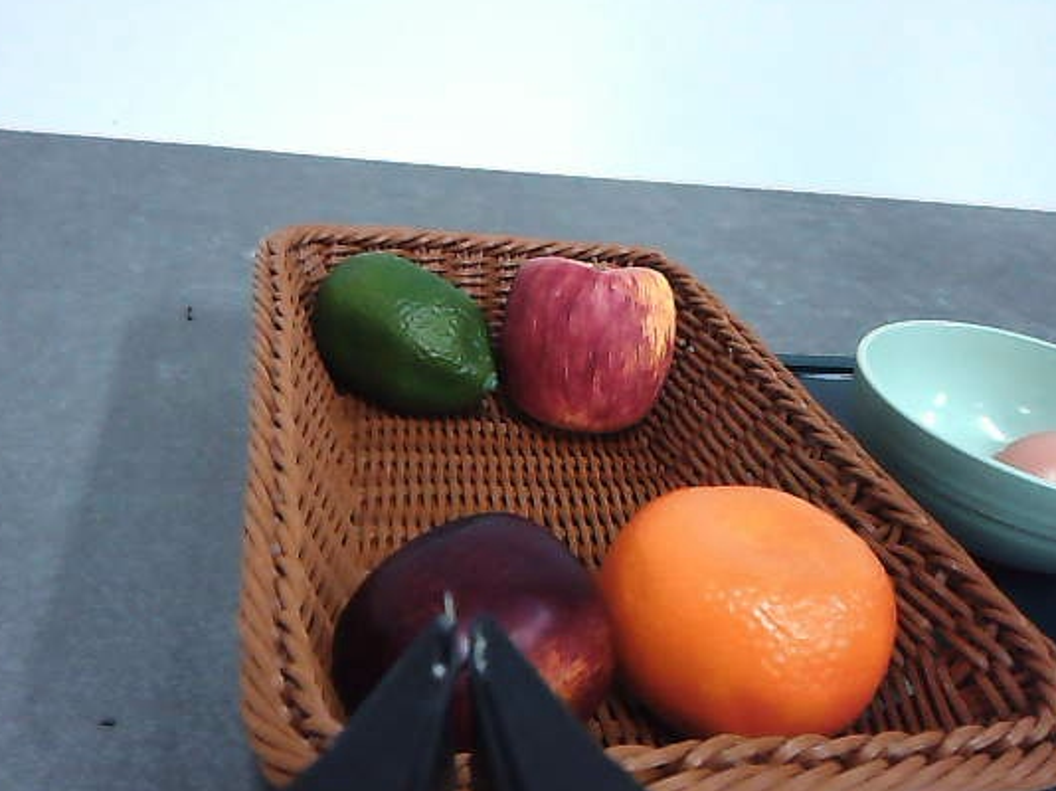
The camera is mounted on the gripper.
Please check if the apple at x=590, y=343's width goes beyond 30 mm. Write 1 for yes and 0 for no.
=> 1
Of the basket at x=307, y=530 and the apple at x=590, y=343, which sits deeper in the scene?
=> apple
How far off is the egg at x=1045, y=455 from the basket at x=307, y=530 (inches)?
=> 11.9
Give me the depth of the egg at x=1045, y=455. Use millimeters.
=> 365
